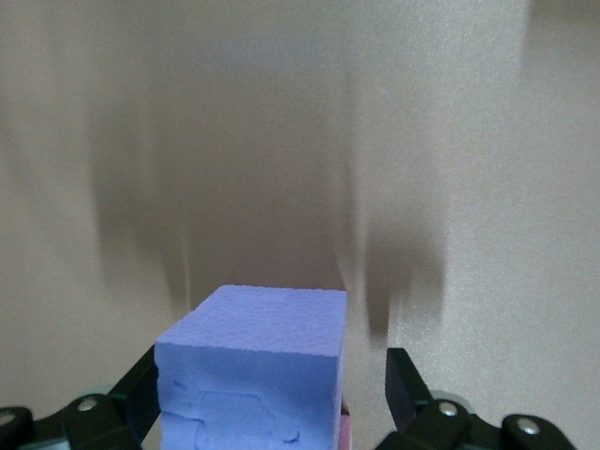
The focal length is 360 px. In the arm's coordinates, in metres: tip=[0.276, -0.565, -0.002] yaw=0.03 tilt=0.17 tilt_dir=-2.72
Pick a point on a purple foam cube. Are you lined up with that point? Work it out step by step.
Purple foam cube: pixel (251, 371)
Spot straight below the gripper: (280, 366)
Offset right in the picture ≈ 0.003 m
Offset up in the picture ≈ 0.027 m
Picture right, in the arm's axes = (cos(yaw), sin(yaw)) = (cos(0.03), sin(0.03)) = (1.000, 0.030)
Picture up, in the arm's axes = (-sin(yaw), cos(yaw)) = (-0.030, 1.000)
Move = offset right × picture right + offset up × picture up = 0.003 × (1.000, 0.030) + 0.027 × (-0.030, 1.000) = (0.002, 0.027) m
New position = tip + move = (0.276, -0.565) + (0.002, 0.027) = (0.278, -0.538) m
Length of the move = √(0.002² + 0.027²) = 0.027 m
Lined up (within 0.02 m)? 0.027 ≥ 0.02, so no
